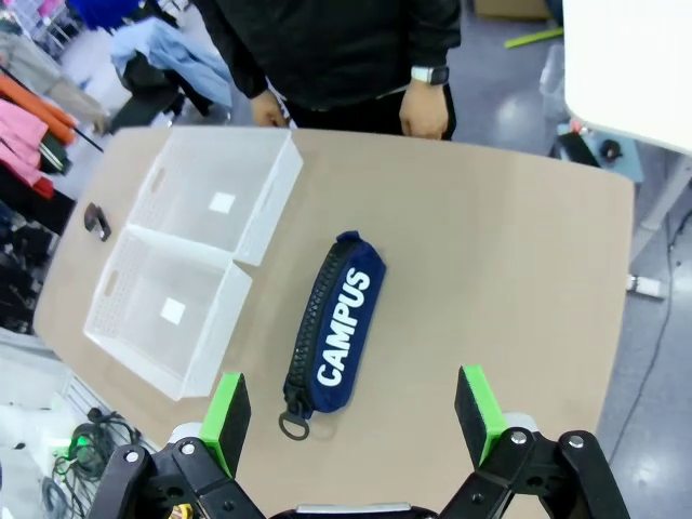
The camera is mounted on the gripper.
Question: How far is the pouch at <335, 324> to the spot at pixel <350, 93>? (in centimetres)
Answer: 44.2

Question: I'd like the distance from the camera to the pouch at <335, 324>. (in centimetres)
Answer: 47.7

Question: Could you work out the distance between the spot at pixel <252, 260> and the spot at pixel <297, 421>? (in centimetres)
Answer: 25.2

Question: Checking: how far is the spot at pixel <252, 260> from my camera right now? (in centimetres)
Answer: 57.2

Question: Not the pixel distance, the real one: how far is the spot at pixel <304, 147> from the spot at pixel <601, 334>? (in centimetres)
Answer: 53.6

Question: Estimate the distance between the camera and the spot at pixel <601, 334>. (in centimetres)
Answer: 39.7

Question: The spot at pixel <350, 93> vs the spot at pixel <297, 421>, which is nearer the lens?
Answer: spot at pixel <297, 421>

